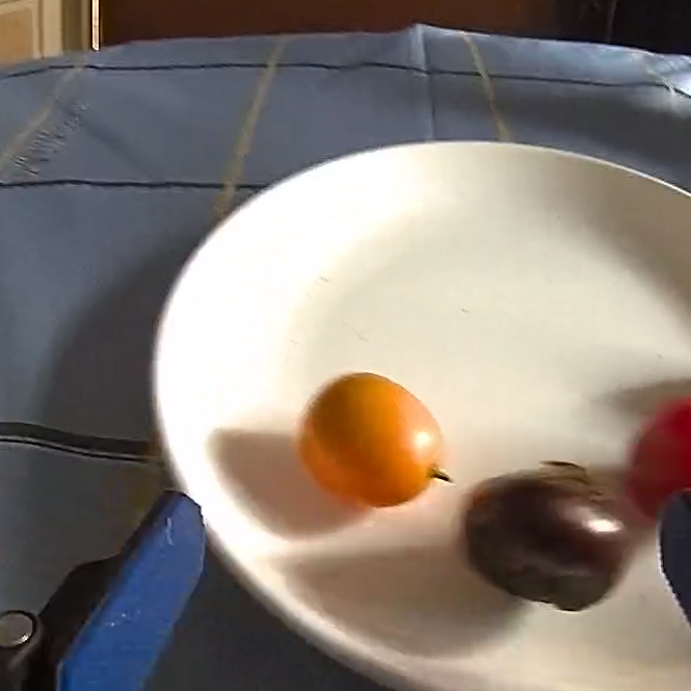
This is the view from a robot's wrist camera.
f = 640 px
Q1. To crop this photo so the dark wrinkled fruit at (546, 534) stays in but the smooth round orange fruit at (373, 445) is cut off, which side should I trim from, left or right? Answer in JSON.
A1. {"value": "left"}

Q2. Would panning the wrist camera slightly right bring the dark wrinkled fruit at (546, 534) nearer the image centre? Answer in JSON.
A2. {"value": "yes"}

